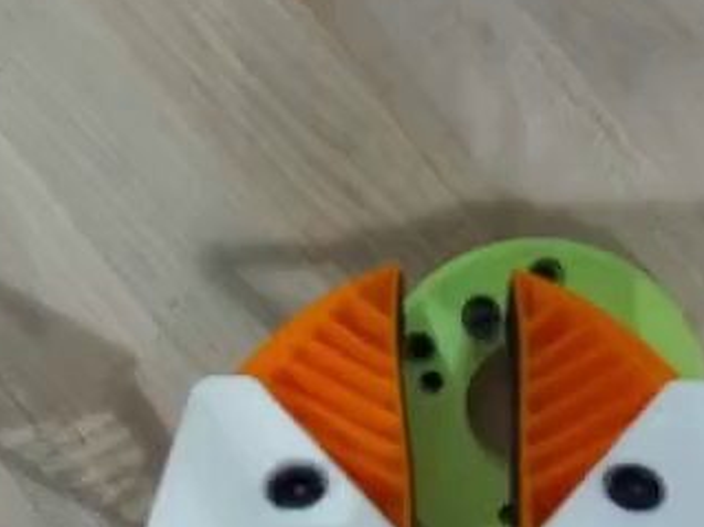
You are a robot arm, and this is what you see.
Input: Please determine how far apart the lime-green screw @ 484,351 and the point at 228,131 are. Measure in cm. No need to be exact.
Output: Close to 10 cm.
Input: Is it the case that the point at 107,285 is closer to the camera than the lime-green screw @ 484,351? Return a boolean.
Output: false
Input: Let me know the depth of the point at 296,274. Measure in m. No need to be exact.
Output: 0.23 m.
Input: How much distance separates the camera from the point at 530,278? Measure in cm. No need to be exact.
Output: Roughly 18 cm from the viewpoint.
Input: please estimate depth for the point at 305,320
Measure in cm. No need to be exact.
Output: About 18 cm.
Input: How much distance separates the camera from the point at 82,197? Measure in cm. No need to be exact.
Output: Estimated at 24 cm.
